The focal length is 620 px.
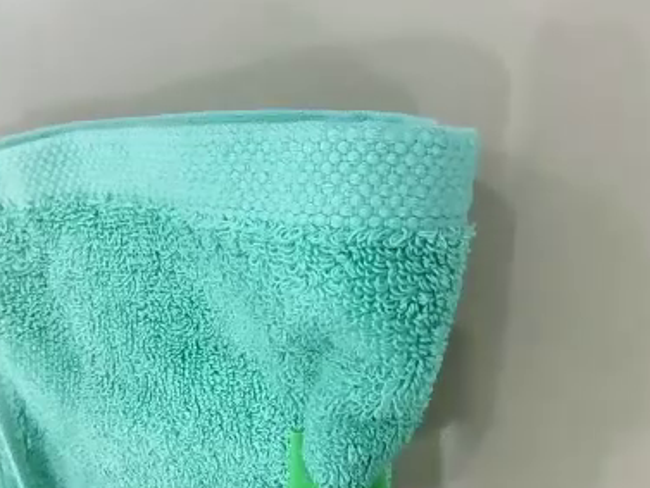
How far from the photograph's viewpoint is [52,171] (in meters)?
0.16

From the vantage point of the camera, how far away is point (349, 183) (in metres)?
0.12

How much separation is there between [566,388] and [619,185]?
2.05 inches

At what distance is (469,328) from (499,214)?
0.097 feet

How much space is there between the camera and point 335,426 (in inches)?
4.84

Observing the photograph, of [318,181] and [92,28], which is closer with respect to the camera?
[318,181]

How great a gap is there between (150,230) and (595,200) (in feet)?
0.35

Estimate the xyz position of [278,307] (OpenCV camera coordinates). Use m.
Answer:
(-0.010, 0.014, 0.133)

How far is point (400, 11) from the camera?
145mm

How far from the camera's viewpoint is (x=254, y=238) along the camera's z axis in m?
0.13

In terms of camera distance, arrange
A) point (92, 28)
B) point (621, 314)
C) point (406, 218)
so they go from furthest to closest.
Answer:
point (92, 28) → point (621, 314) → point (406, 218)

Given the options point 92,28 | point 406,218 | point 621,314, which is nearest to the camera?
point 406,218

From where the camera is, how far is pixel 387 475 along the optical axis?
124 mm

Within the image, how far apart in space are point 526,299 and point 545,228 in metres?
0.02

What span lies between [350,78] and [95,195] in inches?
2.79

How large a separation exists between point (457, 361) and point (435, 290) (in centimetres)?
4.2

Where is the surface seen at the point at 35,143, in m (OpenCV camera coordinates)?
(-0.079, -0.029, 0.157)

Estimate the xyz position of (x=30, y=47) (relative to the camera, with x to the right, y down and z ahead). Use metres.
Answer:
(-0.097, -0.067, 0.185)

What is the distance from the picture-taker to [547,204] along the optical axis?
141 mm

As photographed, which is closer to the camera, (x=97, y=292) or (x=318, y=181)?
(x=318, y=181)

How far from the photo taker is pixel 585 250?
140 millimetres

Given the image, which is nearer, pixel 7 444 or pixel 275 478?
pixel 275 478

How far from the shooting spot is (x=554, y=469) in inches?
5.92
